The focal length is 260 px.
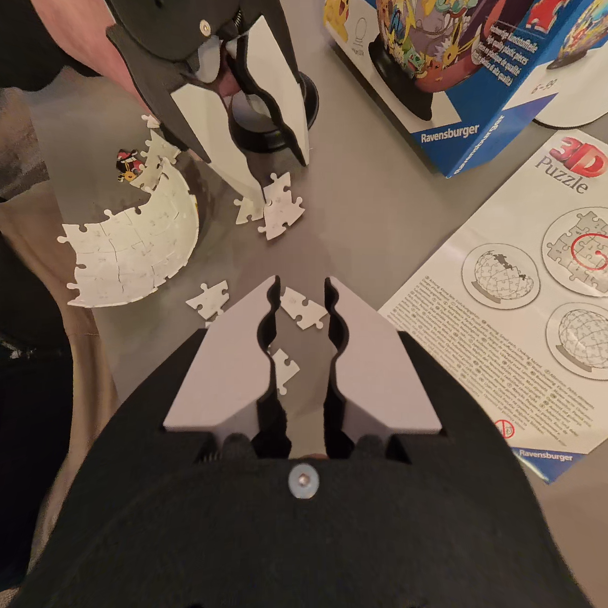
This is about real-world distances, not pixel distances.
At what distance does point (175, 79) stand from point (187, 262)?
13.2 cm

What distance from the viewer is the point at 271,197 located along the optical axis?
231 mm

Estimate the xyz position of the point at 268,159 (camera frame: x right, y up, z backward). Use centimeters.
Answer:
(-3.4, 13.5, -24.1)

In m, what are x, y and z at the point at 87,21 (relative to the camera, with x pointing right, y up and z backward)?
(-0.127, 0.165, -0.150)

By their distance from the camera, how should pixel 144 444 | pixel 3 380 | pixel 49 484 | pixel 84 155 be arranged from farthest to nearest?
pixel 84 155
pixel 49 484
pixel 3 380
pixel 144 444

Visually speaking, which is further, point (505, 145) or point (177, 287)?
point (177, 287)

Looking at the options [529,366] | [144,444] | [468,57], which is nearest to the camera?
[144,444]

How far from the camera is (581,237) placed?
7.14 inches

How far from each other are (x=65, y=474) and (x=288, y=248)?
0.292 m

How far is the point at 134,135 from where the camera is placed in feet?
0.905

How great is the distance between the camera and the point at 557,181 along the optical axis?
19.0 centimetres

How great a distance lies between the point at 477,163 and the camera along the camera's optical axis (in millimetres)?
195

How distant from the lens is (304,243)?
0.724 feet

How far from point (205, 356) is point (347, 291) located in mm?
67

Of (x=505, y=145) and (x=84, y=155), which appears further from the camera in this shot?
(x=84, y=155)

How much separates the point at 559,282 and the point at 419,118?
15.3 centimetres

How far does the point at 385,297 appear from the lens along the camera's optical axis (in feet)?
0.659

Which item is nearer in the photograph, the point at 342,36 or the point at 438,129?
the point at 438,129

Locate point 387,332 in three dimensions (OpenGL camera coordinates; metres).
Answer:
(0.030, -0.010, -0.094)

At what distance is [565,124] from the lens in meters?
0.194

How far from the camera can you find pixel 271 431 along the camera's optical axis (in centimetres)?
19.8

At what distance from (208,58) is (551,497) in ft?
1.162

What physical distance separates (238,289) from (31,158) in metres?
1.886
